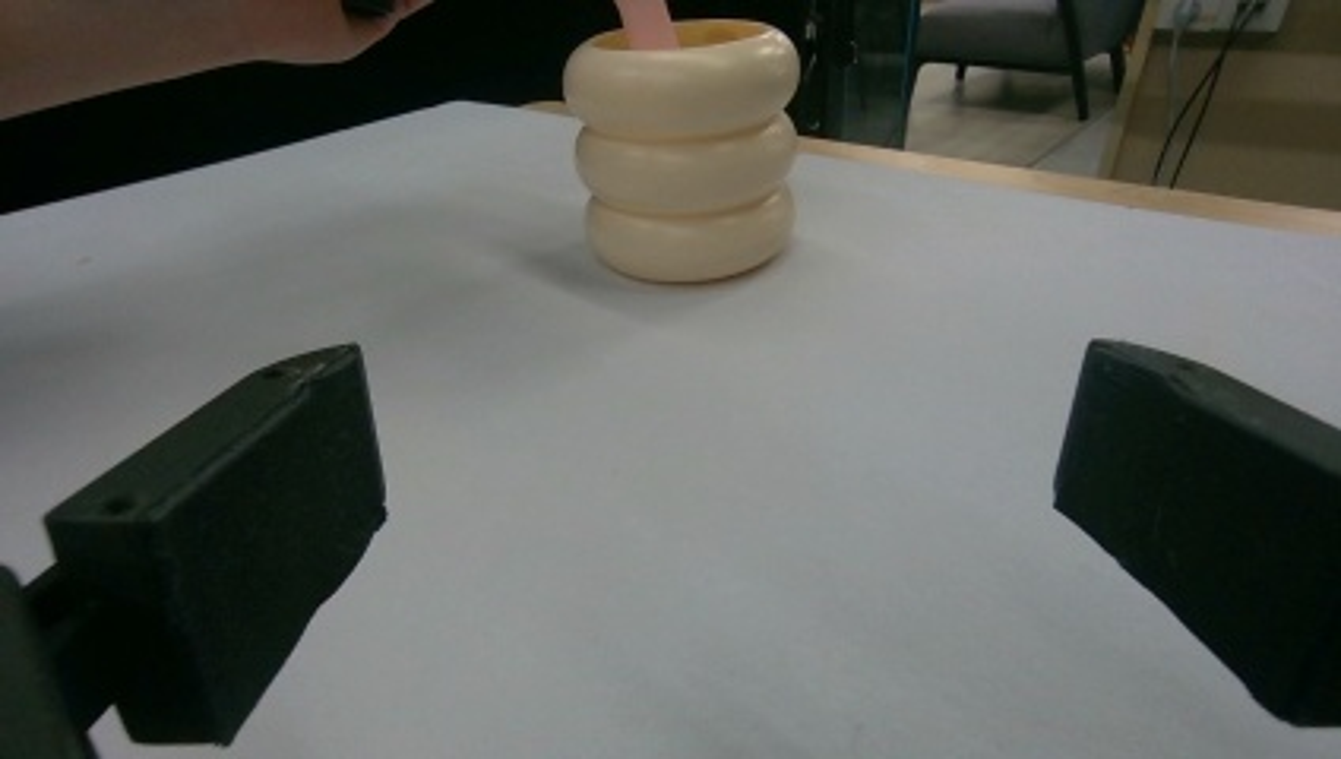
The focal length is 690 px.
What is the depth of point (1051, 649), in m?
0.153
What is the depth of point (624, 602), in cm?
17.4
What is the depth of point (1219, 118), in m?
1.196
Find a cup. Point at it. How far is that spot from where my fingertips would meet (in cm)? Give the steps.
Where the fingertips would meet: pixel (723, 419), depth ≈ 11.2 cm
Cup: pixel (687, 150), depth ≈ 28.2 cm
Forward = object depth − fingertip depth = 28.2 − 11.2 = 17.0 cm
Right of the fingertips ≈ -0.1 cm
Down from the fingertips ≈ -10.1 cm
Total distance = √(forward² + right² + down²) = √(17.0² + (-0.1)² + (-10.1)²) = 19.8 cm
